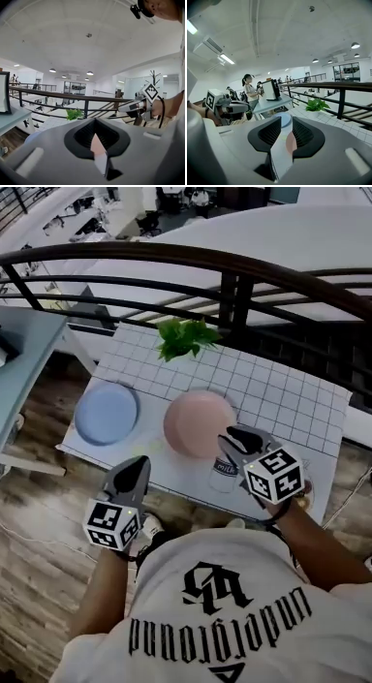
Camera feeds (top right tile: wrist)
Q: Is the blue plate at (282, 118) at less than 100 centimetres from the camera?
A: yes
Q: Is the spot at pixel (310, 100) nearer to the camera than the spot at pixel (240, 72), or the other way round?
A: the spot at pixel (310, 100)
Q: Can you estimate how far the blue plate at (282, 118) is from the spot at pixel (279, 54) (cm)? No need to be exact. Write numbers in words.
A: four hundred thirty-eight centimetres
